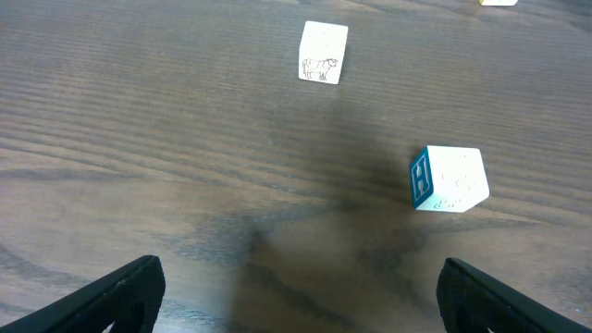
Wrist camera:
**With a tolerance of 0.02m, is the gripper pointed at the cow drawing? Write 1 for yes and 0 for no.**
0

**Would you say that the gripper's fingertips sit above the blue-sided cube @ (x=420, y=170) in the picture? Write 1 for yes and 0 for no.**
0

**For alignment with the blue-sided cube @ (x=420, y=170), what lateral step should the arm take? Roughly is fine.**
right: 0.07m

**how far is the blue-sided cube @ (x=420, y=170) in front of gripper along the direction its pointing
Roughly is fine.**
about 0.09m

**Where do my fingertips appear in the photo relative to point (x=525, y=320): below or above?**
above

